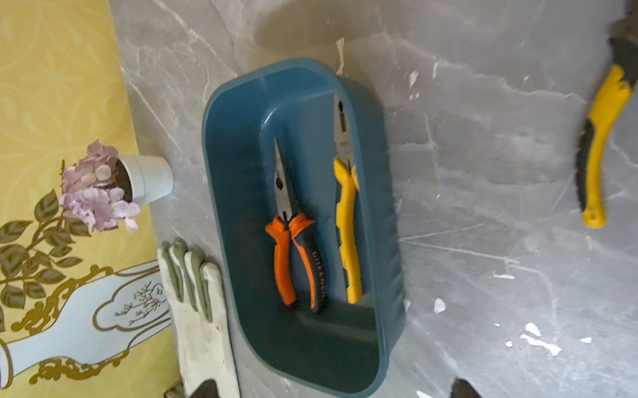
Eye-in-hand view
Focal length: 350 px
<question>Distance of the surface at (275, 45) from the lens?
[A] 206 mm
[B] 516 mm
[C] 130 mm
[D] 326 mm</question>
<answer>[D] 326 mm</answer>
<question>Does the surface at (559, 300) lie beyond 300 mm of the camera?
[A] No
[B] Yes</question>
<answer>[A] No</answer>
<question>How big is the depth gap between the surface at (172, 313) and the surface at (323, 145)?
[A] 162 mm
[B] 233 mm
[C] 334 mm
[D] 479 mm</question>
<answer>[B] 233 mm</answer>
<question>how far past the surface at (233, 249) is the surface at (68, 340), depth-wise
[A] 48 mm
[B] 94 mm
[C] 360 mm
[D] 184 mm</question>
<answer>[D] 184 mm</answer>
